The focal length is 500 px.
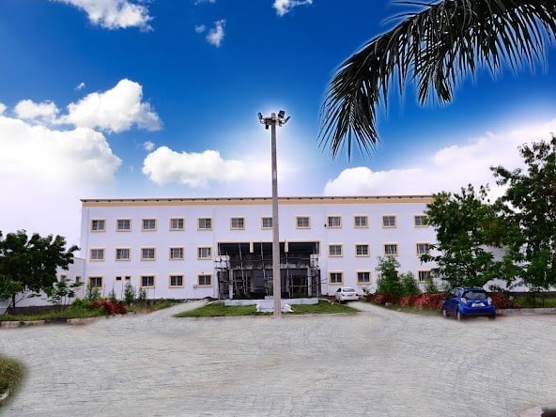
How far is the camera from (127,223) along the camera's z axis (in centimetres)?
4290

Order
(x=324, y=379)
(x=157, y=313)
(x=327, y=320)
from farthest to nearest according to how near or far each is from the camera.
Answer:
1. (x=157, y=313)
2. (x=327, y=320)
3. (x=324, y=379)

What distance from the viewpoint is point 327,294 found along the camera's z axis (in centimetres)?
4235

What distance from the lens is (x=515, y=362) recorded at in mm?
10452

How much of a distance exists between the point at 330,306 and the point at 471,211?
31.8ft

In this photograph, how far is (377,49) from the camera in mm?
4210

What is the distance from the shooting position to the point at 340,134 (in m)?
4.60

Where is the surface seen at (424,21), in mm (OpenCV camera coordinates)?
(1121, -1429, 3794)

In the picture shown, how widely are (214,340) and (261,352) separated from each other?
9.96 feet

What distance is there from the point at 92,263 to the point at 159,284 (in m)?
5.96

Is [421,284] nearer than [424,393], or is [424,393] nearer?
[424,393]

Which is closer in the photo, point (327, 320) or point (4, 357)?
point (4, 357)

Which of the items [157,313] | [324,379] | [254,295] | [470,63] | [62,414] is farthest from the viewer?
[254,295]

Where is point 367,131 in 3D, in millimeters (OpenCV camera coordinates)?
(833, -711, 4615)

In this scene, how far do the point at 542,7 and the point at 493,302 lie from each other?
65.2 feet

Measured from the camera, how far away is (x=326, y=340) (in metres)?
14.4

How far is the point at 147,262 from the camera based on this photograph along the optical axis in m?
42.2

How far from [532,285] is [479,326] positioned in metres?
7.46

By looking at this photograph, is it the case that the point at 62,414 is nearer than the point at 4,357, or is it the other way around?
the point at 62,414

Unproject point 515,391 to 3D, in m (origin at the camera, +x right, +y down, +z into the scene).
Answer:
(3.76, 2.90, 7.85)

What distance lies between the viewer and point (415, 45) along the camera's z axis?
4030mm

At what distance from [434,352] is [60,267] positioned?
2972cm

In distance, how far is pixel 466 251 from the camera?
24594 millimetres
